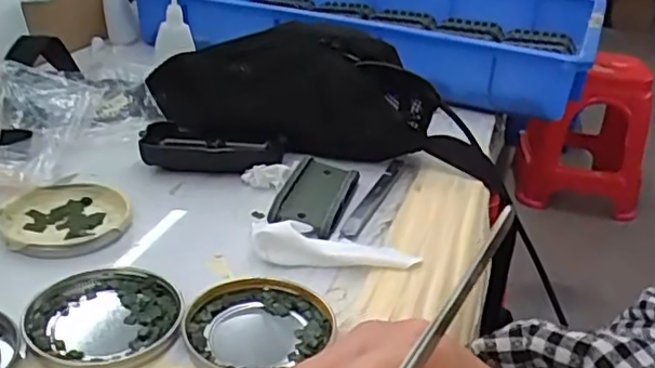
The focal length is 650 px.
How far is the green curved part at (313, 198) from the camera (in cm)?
46.9
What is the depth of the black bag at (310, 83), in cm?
56.9
